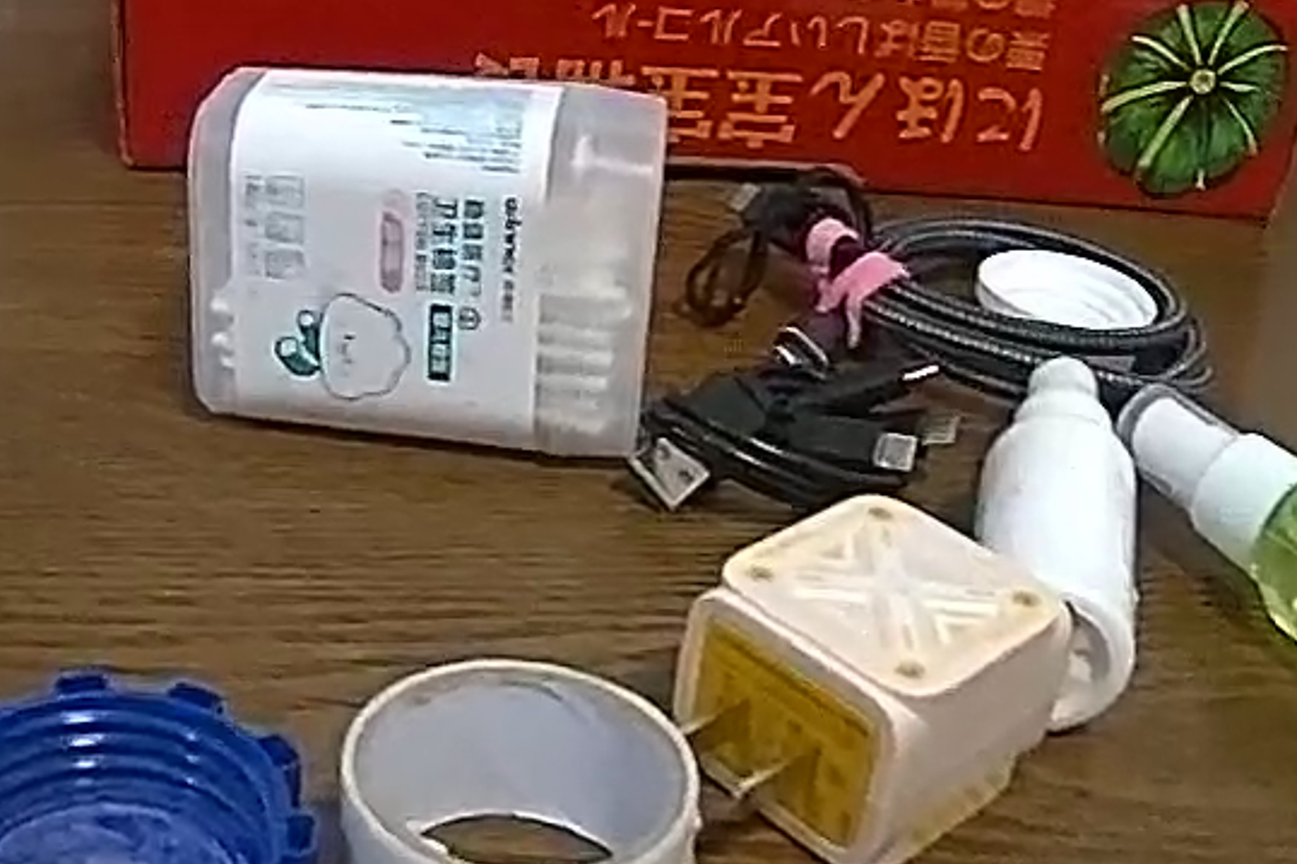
Vertical direction in the photo, the red open box at (708, 44) to the cream plug adapter at (865, 682): down.
Carrying the cotton-swab box at (417, 256) to the white spray bottle at (1076, 513) means a horizontal move to the right in the frame.
Relative to the red open box at (708, 44), the cotton-swab box at (417, 256) is on the left in the image.
To place the white spray bottle at (1076, 513) at the cream plug adapter at (865, 682), the robot would have to move it horizontally to the left in the image.
